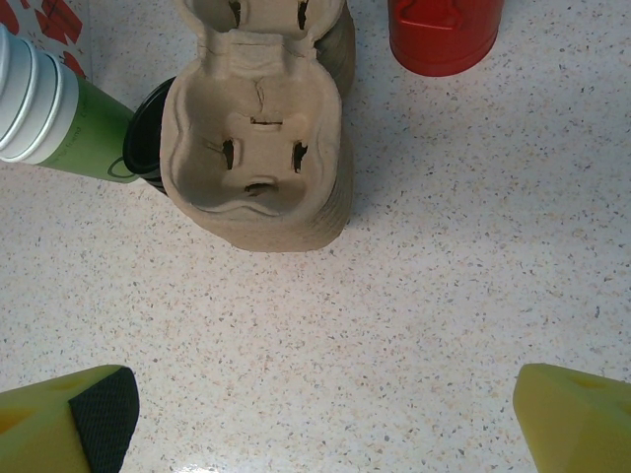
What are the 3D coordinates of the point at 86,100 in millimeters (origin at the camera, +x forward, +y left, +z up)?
(291, 175, 107)

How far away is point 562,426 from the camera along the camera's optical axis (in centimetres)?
7.5

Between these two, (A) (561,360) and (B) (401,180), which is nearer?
(A) (561,360)

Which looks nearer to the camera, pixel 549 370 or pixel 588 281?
pixel 549 370

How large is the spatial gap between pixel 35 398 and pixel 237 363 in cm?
25.3

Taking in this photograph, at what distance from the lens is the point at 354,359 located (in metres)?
0.293

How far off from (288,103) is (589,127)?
0.228 meters

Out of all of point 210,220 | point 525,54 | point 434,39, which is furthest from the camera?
point 525,54

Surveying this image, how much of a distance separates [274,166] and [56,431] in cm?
21.2

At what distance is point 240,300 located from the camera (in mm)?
329

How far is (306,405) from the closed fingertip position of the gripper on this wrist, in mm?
221

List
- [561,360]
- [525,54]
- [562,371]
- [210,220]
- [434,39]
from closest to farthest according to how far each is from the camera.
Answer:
1. [562,371]
2. [210,220]
3. [561,360]
4. [434,39]
5. [525,54]

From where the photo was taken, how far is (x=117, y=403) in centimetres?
8.6

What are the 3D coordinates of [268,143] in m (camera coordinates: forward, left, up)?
(0.263, 0.033, 0.066)

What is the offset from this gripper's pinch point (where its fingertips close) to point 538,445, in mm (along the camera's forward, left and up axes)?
(-9, -47, -10)

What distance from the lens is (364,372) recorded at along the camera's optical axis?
0.948ft

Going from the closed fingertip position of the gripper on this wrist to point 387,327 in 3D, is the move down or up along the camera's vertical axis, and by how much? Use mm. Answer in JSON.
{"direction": "down", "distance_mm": 31}

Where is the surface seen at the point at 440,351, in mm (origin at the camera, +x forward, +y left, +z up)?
(279, -89, -80)

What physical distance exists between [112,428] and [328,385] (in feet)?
0.744

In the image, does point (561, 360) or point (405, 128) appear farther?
point (405, 128)

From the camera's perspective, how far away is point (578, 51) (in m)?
0.305

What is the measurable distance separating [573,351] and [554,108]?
183 millimetres

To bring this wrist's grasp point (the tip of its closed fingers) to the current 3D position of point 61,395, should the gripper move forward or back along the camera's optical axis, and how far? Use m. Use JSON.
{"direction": "back", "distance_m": 0.020}

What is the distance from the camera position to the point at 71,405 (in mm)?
71

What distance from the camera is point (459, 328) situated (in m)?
0.279

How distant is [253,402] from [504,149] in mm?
281

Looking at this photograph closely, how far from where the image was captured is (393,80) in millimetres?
341
